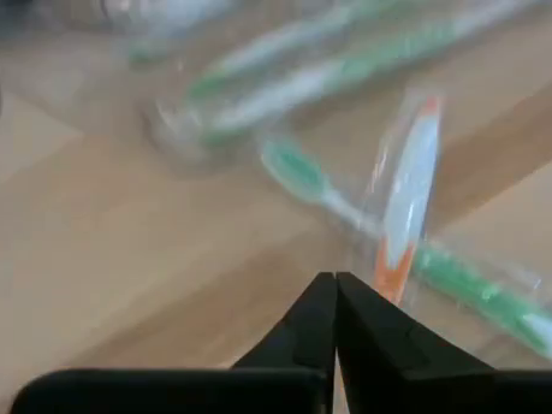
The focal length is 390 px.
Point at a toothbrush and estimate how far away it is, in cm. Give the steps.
Pixel: (415, 172)
Endpoints: (390, 195), (428, 202)
Size in the image = √((428 − 390)² + (202 − 195)²) = 39 px
Actual size ≈ 1.6 cm
Distance = focal length × actual size ÷ size in the image = 390 × 1.6 ÷ 39 = 16.0 cm
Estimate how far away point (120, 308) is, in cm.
16.8
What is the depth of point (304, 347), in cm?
6.3
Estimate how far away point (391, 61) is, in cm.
17.6
